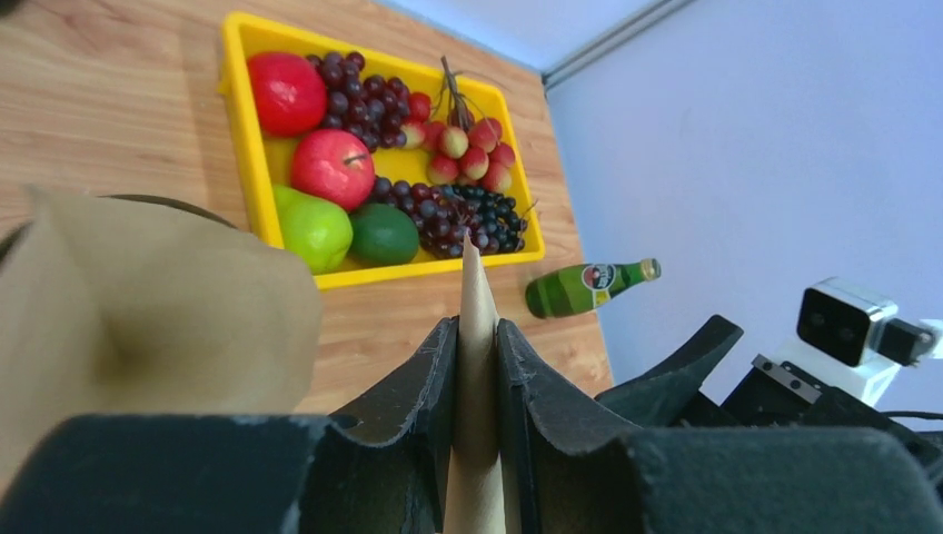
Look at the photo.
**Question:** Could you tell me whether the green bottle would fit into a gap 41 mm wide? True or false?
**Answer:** false

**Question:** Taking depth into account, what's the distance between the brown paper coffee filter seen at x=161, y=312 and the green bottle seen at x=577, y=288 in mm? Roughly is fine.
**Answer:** 513 mm

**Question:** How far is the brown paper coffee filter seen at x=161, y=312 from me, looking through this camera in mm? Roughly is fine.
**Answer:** 185 mm

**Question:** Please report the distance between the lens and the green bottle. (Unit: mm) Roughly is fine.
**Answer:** 632 mm

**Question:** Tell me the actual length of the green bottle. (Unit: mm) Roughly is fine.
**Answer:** 186 mm

